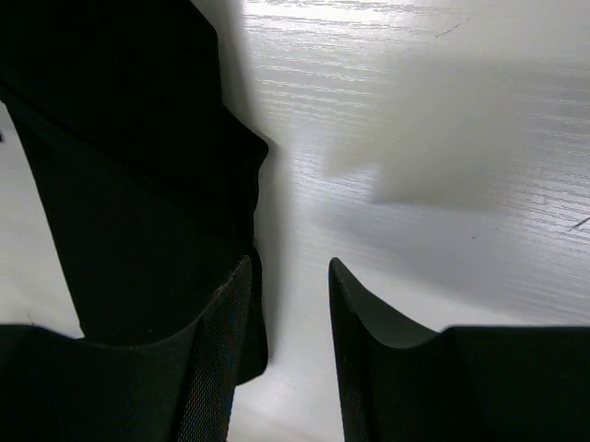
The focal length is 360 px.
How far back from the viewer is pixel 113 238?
239 mm

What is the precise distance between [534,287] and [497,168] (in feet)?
0.195

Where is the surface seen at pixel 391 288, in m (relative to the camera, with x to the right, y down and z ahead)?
(0.046, 0.036, 0.187)

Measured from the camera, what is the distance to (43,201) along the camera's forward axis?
25.6 centimetres

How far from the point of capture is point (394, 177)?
154 mm

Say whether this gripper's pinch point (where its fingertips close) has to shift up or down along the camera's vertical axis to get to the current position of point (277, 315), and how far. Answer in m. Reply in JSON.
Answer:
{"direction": "down", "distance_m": 0.044}

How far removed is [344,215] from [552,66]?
97mm

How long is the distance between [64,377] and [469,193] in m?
0.143

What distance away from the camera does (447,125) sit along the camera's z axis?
13.5 cm

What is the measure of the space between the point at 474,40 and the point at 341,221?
92mm

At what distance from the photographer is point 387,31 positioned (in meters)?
0.126

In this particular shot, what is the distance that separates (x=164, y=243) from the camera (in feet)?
0.729

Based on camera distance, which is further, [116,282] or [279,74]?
[116,282]

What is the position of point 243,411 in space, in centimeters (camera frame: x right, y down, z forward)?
(-5.5, 17.9, 33.4)

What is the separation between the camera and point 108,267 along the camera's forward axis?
0.258 metres

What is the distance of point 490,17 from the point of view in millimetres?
113

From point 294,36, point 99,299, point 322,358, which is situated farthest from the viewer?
point 99,299

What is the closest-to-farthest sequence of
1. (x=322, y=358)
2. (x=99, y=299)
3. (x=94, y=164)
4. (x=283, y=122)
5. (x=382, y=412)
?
(x=382, y=412) < (x=283, y=122) < (x=94, y=164) < (x=322, y=358) < (x=99, y=299)

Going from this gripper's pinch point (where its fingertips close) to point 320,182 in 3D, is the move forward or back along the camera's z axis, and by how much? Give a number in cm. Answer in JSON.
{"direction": "forward", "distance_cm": 2.1}

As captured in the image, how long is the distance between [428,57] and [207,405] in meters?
0.127

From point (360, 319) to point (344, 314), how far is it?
0.43 inches

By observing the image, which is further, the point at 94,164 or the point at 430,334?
the point at 94,164

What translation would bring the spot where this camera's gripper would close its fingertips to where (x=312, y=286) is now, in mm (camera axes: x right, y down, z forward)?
(11, 20, 60)

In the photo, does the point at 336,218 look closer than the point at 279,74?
No

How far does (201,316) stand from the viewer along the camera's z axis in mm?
86

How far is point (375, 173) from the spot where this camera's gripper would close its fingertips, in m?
0.054

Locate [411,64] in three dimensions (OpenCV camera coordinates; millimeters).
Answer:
(39, -55, 129)
